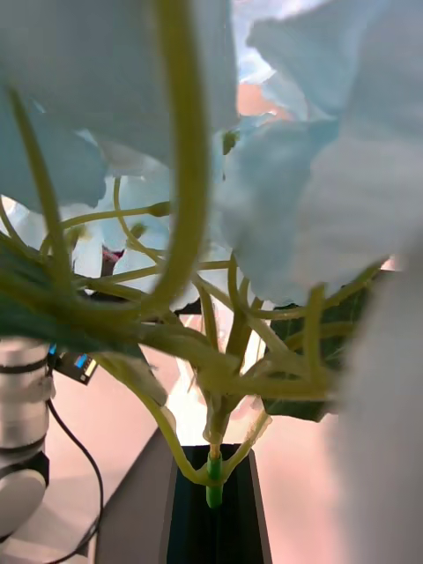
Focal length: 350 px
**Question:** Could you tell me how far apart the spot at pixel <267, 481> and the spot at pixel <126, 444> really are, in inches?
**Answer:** Approximately 99.0in.

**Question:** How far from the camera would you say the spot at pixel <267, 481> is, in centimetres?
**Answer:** It's about 52.4cm away.

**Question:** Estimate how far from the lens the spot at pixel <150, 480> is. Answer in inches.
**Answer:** 96.1in or so.

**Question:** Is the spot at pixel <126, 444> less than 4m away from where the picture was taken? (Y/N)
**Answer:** Y

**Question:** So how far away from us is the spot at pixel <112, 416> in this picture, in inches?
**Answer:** It's about 103.3in away.

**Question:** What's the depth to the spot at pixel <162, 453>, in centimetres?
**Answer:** Looks like 250.1cm.

